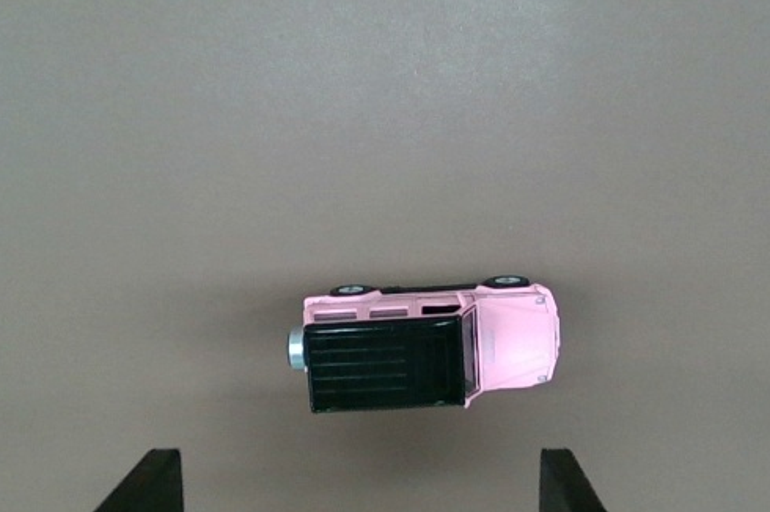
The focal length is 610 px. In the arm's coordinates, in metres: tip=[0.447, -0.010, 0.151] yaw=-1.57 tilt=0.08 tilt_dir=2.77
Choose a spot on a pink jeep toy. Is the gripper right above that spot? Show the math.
Pink jeep toy: at (443, 343)
Spot straight below the gripper: (384, 333)
Error right in the picture ≈ 0.026 m
Error up in the picture ≈ -0.005 m
Picture right, in the arm's axes = (cos(yaw), sin(yaw)) = (cos(-1.57), sin(-1.57)) = (0.001, -1.000)
Picture up, in the arm's axes = (-sin(yaw), cos(yaw)) = (1.000, 0.001)
Move = error right × picture right + error up × picture up = 0.026 × (0.001, -1.000) + (-0.005) × (1.000, 0.001) = (-0.005, -0.026) m
Goal = tip + move = (0.447, -0.010) + (-0.005, -0.026) = (0.442, -0.036) m
Distance to move = √((-0.005)² + (-0.026)²) = 0.026 m
Lined up (within 0.02 m)? 0.026 ≥ 0.02, so no
